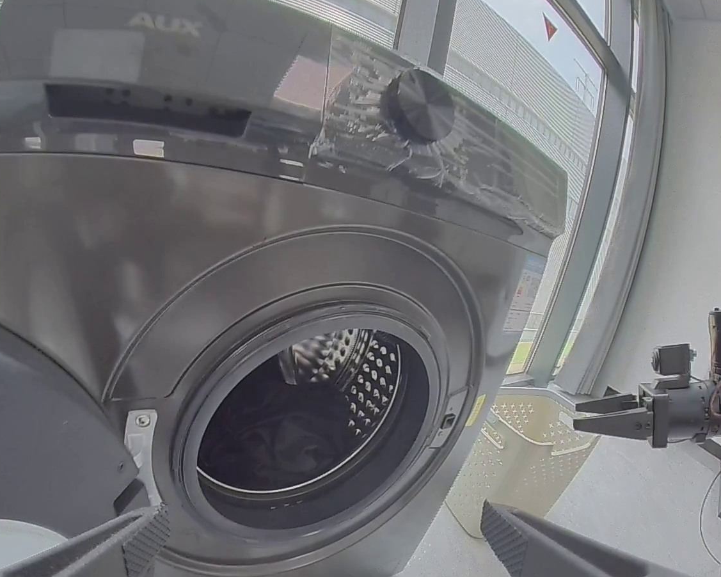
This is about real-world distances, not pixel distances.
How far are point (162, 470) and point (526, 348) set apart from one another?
2049 mm

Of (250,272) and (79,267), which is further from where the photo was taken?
(250,272)

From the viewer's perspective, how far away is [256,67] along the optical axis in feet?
0.589

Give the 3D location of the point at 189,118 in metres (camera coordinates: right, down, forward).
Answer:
(-0.095, -0.102, 0.170)

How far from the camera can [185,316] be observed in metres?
0.207

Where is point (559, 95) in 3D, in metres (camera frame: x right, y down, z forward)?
(0.923, -0.905, 1.349)

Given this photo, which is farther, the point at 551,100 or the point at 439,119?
the point at 551,100

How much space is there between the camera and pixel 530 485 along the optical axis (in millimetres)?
694

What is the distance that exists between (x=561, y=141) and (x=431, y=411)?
1.595m

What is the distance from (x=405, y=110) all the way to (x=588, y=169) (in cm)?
196.4

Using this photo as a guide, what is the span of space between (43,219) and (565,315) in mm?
2208

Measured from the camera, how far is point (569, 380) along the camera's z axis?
6.240 ft

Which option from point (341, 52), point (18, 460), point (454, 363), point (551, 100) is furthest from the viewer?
point (551, 100)

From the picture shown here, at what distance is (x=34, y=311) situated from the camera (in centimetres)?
14.7

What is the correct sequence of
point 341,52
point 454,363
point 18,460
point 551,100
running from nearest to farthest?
point 18,460 < point 341,52 < point 454,363 < point 551,100

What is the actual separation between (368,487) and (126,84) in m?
0.495

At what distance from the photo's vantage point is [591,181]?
167.2 cm

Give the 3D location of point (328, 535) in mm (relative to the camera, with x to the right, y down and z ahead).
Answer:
(-36, 338, 380)

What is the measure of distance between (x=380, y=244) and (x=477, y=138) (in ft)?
0.463

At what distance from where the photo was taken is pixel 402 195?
0.266m

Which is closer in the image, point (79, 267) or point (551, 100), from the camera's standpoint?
point (79, 267)

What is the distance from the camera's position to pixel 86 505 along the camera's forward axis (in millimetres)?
120

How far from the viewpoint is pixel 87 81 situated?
0.423ft
